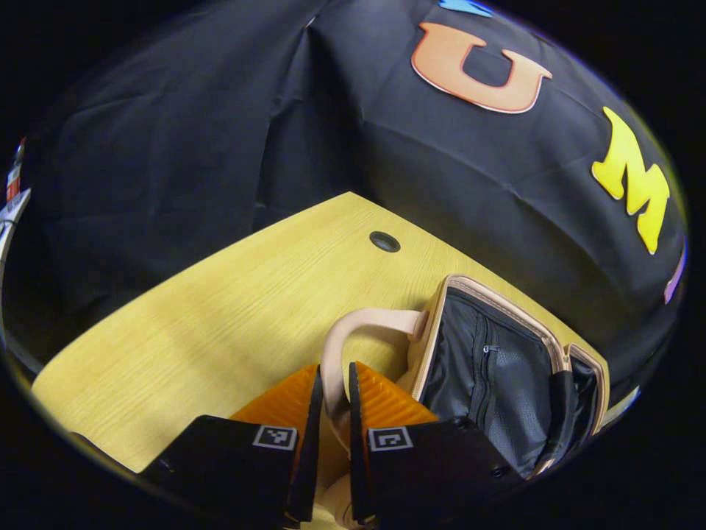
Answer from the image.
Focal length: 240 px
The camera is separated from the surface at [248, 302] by 19.4 centimeters.
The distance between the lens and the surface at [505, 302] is 23.8 centimeters.
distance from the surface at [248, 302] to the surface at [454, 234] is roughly 39.3 centimeters
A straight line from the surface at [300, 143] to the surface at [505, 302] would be 49.9 centimeters long.
